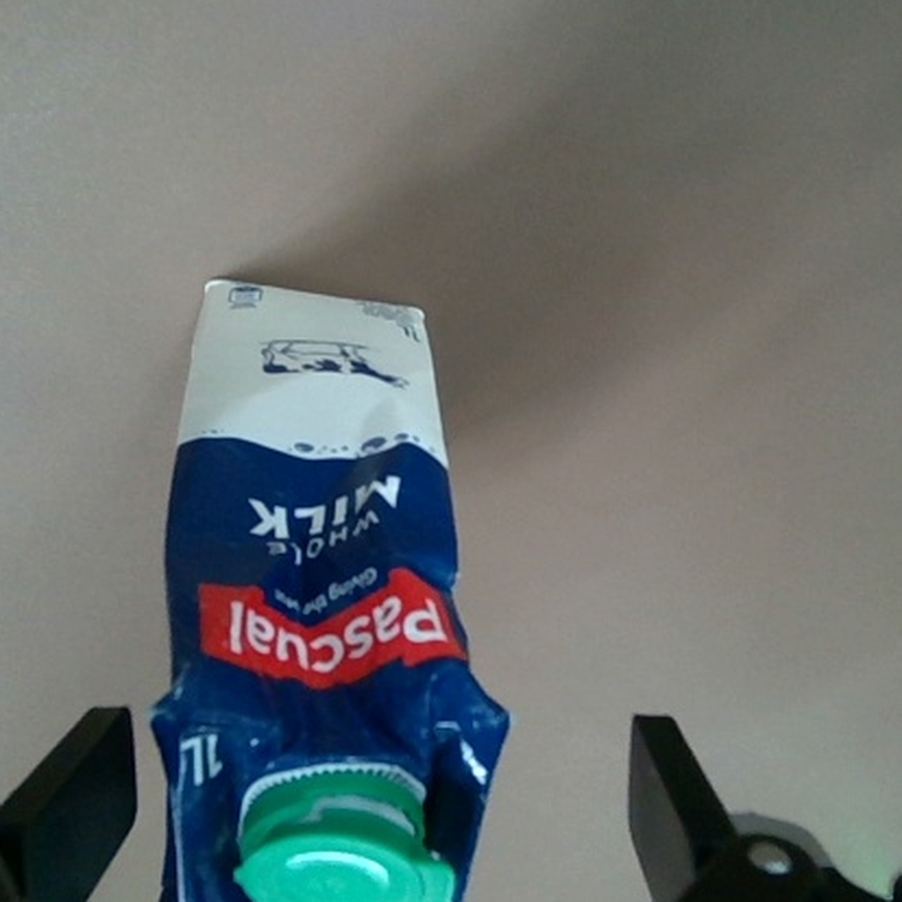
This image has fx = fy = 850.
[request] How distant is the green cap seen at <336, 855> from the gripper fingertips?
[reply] around 4 cm
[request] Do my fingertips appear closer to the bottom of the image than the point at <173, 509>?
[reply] yes
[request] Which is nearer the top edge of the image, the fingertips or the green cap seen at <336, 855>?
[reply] the fingertips
